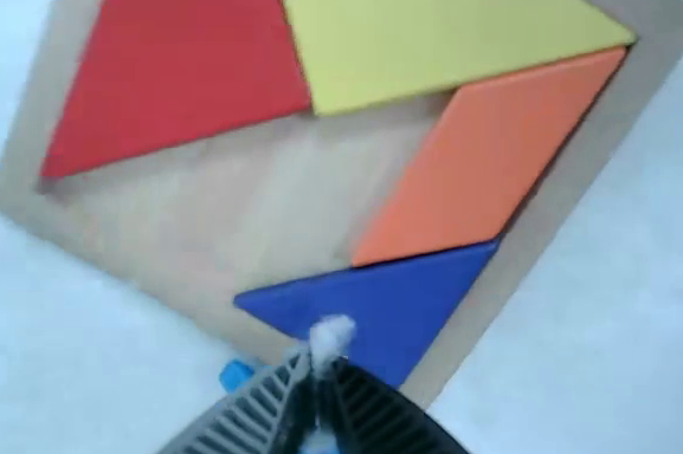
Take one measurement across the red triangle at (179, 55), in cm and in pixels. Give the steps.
Real size ~ 5.3 cm
Edges: (71, 85), (288, 26)
Size in the image = sqrt((288 - 71)**2 + (85 - 26)**2) = 225 px
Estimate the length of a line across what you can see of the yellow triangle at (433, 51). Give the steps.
Real size ~ 6.3 cm
Edges: (297, 51), (594, 51)
Size in the image = 594 - 297 = 297 px
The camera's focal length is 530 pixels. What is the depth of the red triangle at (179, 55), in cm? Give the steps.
Depth = focal length * real size / size in the image = 530 * 5.3 / 225 = 12.5 cm
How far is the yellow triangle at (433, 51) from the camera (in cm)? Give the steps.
Depth = focal length * real size / size in the image = 530 * 6.3 / 297 = 11.2 cm
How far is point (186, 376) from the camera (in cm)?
15.3
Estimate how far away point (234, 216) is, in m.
0.137
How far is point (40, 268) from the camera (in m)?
0.147
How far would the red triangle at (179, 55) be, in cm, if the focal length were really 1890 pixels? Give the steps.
Depth = focal length * real size / size in the image = 1890 * 5.3 / 225 = 44.5 cm
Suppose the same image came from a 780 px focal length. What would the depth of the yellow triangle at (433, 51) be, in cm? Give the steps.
Depth = focal length * real size / size in the image = 780 * 6.3 / 297 = 16.5 cm
